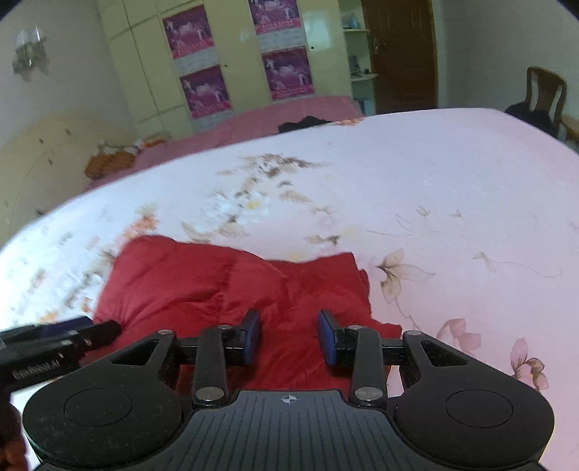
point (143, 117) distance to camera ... 208.1 centimeters
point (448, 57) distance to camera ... 201.0 centimeters
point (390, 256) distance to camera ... 26.3 centimeters
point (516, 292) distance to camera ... 19.0 centimeters
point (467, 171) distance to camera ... 34.5 centimeters
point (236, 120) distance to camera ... 170.0 centimeters
